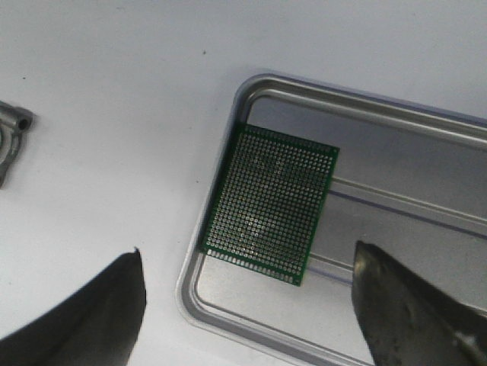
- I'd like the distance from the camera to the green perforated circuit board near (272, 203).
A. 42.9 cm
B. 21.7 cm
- B. 21.7 cm
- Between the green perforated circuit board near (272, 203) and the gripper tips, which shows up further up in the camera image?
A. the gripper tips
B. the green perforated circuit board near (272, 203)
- B. the green perforated circuit board near (272, 203)
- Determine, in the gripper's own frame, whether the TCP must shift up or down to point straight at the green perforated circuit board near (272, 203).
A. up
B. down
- B. down
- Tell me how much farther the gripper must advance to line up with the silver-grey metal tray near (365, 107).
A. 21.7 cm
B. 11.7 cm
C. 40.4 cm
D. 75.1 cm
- B. 11.7 cm
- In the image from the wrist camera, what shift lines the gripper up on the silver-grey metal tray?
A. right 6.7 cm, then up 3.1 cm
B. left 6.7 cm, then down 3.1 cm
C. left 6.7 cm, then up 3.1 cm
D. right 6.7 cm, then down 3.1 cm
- A. right 6.7 cm, then up 3.1 cm
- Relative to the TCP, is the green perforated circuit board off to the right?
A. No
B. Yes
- B. Yes
